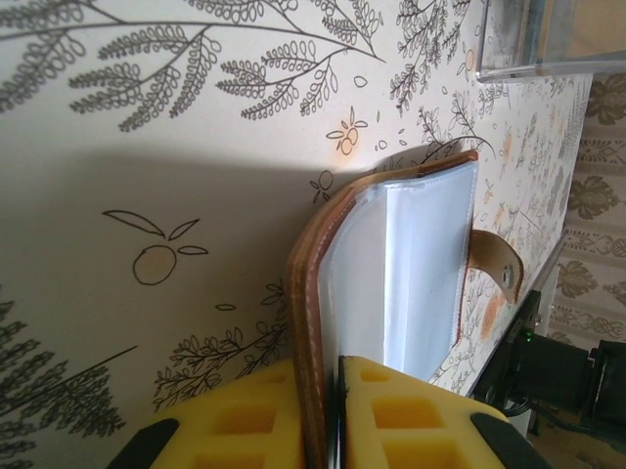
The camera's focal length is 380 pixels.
Query: How far does the snap strap at (494,265) lie from the point of view of this shot?
[A] 75.6 centimetres [B] 8.6 centimetres [C] 17.7 centimetres [D] 36.6 centimetres
Result: [C] 17.7 centimetres
Query: What's the depth to the spot at (420,120)?
[A] 14.3 centimetres [B] 22.3 centimetres
Result: [A] 14.3 centimetres
Query: I'm trying to figure out how much farther back the spot at (570,268) is than the spot at (229,167). Any idea?
[A] 87.9 centimetres [B] 53.9 centimetres [C] 143.2 centimetres [D] 233.3 centimetres
Result: [B] 53.9 centimetres
Query: Can you tell how far the spot at (289,69) is from the camera?
[A] 4.3 centimetres [B] 36.7 centimetres [C] 8.8 centimetres [D] 17.9 centimetres
Result: [C] 8.8 centimetres
Query: Which sits further from the lens, the spot at (594,141) or the spot at (262,89)?
[A] the spot at (594,141) [B] the spot at (262,89)
Result: [A] the spot at (594,141)
